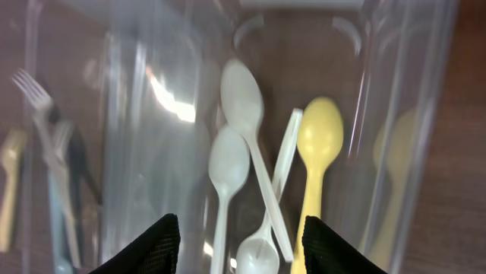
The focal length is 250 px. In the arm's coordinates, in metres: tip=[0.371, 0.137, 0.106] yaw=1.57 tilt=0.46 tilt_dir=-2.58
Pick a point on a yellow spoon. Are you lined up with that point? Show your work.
Yellow spoon: pixel (320, 138)
Spot straight below the gripper: (275, 172)
Offset right in the picture ≈ 0.034 m
Offset up in the picture ≈ 0.029 m
Picture right, in the arm's axes = (cos(yaw), sin(yaw)) = (cos(1.57), sin(1.57)) = (0.001, 1.000)
Picture up, in the arm's axes = (-sin(yaw), cos(yaw)) = (-1.000, 0.001)
Move = offset right · picture right + offset up · picture up = 0.034 · (0.001, 1.000) + 0.029 · (-1.000, 0.001) = (-0.029, 0.034) m
Target = tip + move = (0.371, 0.137) + (-0.029, 0.034) = (0.342, 0.171) m
Length of the move = √((-0.029)² + 0.034²) = 0.045 m
Lined up (within 0.02 m)? 0.045 ≥ 0.02, so no
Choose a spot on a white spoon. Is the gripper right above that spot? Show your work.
White spoon: pixel (257, 254)
Spot straight below the gripper: (275, 172)
Offset right in the picture ≈ -0.015 m
Offset up in the picture ≈ -0.073 m
Picture right, in the arm's axes = (cos(yaw), sin(yaw)) = (cos(1.57), sin(1.57)) = (0.001, 1.000)
Picture up, in the arm's axes = (-sin(yaw), cos(yaw)) = (-1.000, 0.001)
Move = offset right · picture right + offset up · picture up = -0.015 · (0.001, 1.000) + (-0.073) · (-1.000, 0.001) = (0.073, -0.015) m
Target = tip + move = (0.371, 0.137) + (0.073, -0.015) = (0.444, 0.122) m
Length of the move = √(0.073² + (-0.015)²) = 0.075 m
Lined up (within 0.02 m)? 0.075 ≥ 0.02, so no
